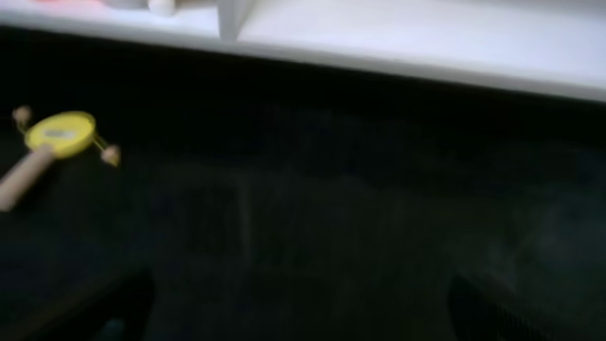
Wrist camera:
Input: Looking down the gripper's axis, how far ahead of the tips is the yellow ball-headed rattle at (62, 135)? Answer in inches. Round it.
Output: Roughly 7in.
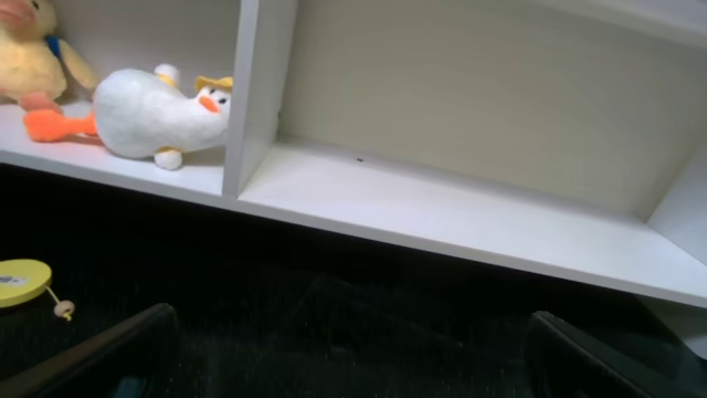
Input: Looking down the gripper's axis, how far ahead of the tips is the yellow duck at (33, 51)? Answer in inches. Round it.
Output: Roughly 12in.
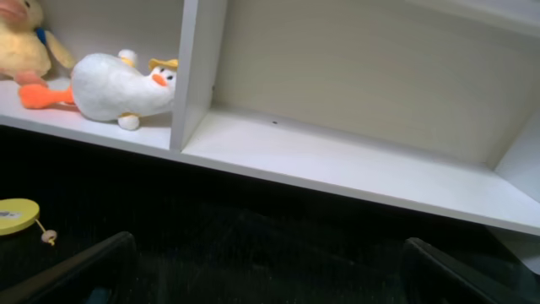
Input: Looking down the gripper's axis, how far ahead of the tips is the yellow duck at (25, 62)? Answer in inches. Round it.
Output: Roughly 12in.
